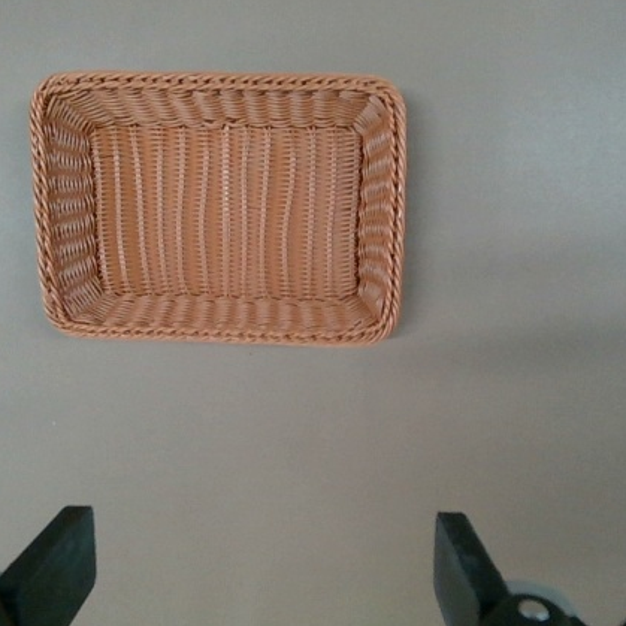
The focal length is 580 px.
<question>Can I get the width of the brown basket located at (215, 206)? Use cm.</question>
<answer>about 24.3cm</answer>
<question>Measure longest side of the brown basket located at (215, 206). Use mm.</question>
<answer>about 344mm</answer>
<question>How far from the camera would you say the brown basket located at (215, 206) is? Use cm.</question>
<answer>about 59.4cm</answer>
